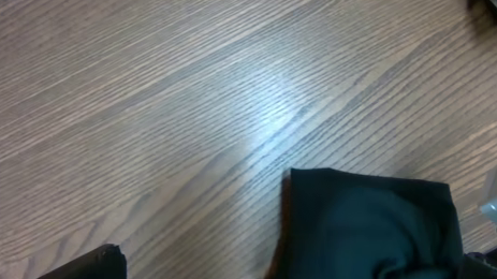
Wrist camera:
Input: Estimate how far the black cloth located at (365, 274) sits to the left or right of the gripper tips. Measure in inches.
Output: right: 2.3
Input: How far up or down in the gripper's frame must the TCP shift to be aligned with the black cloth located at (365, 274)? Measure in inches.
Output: down: 6.0
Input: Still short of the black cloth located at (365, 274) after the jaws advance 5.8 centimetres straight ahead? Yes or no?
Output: Yes.
